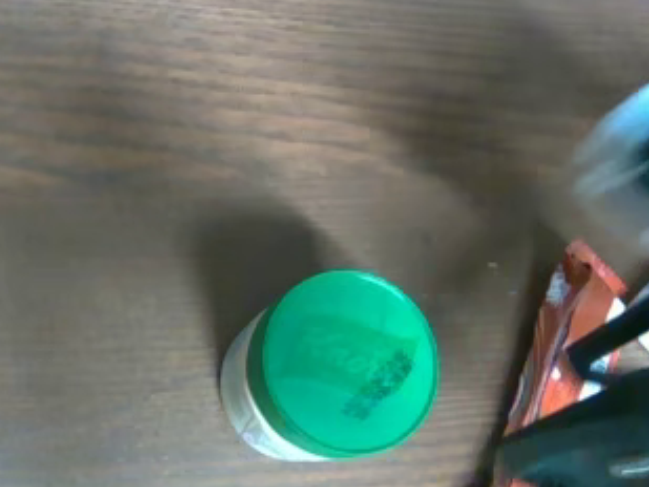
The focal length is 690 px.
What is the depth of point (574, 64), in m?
0.41
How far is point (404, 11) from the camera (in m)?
0.39
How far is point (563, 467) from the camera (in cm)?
20.5
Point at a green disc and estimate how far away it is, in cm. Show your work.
Pixel: (345, 370)
Edge pixels: (248, 364), (437, 364)
Span in pixels = 437 - 248 = 189 px
Physical span: about 6.8 cm
Depth = focal length * physical span / span in pixels = 690 * 6.8 / 189 = 24.8 cm
